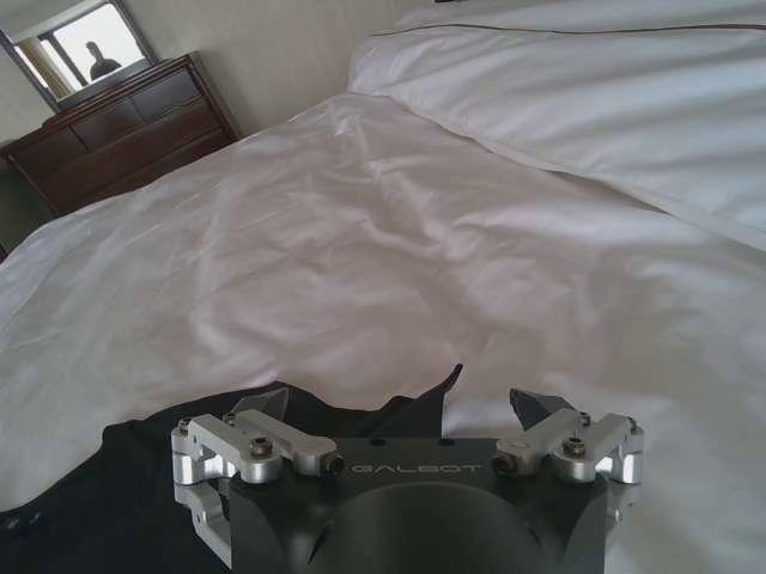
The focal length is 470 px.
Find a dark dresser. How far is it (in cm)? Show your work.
Position in the image: (156, 122)
Opposite edges: (31, 184), (212, 94)
Size in the image = √((212 - 31)² + (184 - 94)²) = 202 px
True size ≈ 112.5 cm
Depth = focal length × true size / size in the image = 470 × 112.5 / 202 = 261.8 cm
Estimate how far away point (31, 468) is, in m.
0.462
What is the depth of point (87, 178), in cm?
264.1
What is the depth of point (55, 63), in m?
2.694
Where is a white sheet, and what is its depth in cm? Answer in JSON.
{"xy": [352, 251], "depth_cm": 56.0}
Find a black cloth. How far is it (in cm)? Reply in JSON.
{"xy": [110, 517], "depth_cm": 37.7}
